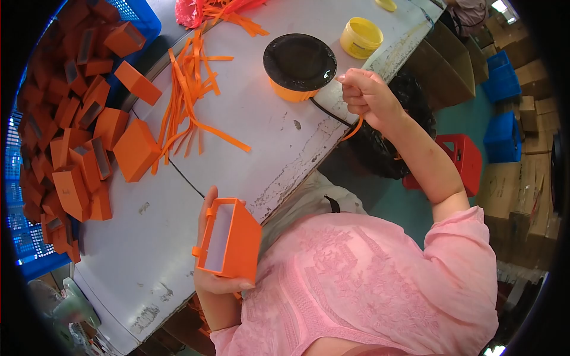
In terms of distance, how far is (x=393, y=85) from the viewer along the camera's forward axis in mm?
717

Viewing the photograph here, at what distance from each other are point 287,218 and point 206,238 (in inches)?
10.10

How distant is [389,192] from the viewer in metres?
1.098

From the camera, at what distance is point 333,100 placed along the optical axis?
0.325 meters

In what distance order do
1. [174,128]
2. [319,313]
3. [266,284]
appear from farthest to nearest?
[174,128] > [266,284] > [319,313]

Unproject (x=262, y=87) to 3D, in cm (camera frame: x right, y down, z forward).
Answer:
(-4.5, -16.2, 31.6)

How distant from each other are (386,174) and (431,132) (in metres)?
0.357

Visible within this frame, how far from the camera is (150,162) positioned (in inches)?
11.05

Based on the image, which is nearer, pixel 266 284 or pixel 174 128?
pixel 266 284

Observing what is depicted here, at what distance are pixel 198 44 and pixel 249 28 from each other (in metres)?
0.121

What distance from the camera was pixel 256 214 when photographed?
311 mm

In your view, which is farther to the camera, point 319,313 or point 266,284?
point 266,284

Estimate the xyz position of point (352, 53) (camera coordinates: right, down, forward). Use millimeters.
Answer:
(143, -257, 311)

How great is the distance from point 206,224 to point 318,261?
156mm

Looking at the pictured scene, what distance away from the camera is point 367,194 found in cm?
111.6

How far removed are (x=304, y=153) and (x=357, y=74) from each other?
161mm

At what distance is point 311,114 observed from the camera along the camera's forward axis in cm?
32.0

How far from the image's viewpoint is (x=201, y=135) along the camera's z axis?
304 millimetres

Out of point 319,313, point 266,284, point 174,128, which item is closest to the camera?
point 319,313

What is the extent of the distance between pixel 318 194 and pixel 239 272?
29.5 cm

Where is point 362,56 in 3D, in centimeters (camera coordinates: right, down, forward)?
(16.4, -25.0, 30.8)

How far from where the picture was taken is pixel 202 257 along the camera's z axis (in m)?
0.177
